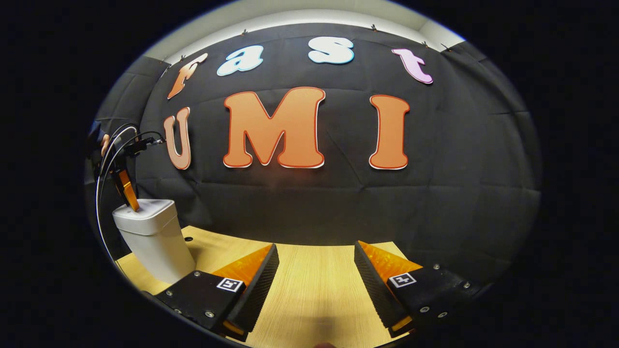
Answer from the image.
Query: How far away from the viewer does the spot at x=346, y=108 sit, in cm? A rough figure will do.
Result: about 48cm
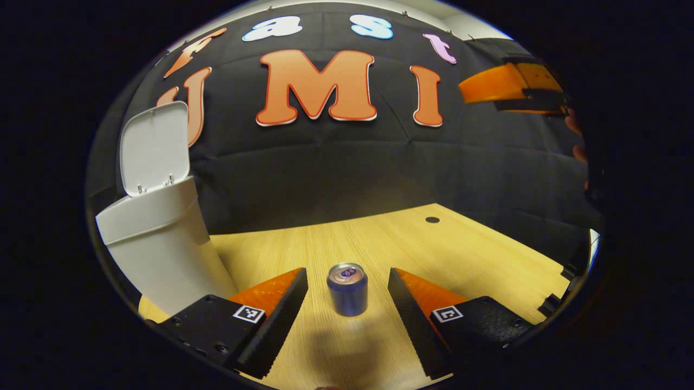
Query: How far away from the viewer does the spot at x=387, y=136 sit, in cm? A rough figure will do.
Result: about 53cm
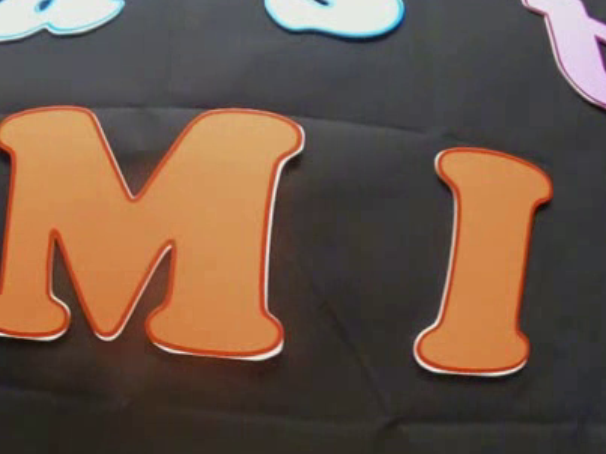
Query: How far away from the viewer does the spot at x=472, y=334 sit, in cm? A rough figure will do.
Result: about 56cm
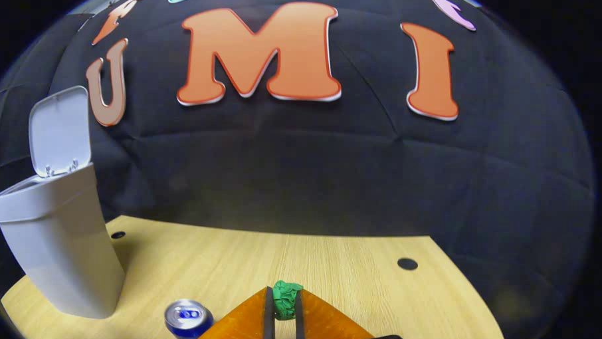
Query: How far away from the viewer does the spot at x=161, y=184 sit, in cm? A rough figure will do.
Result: about 52cm
